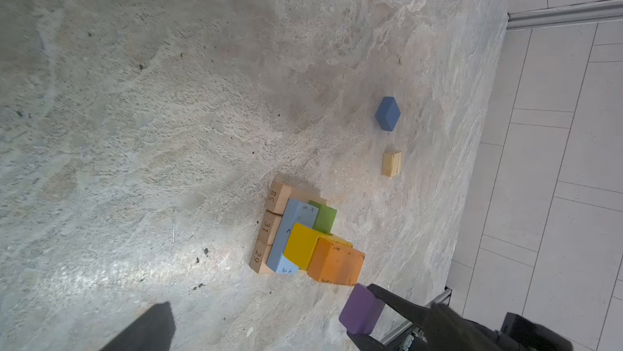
**which one is more distant the dark-blue cube at (388, 113) or the orange bar at (336, 261)**
The dark-blue cube

**What's the minimum gripper opening that fits around the purple cube at (361, 312)?**
Approximately 2.7 cm

**dist the orange bar at (336, 261) to the dark-blue cube at (388, 113)?**
Approximately 20.2 cm

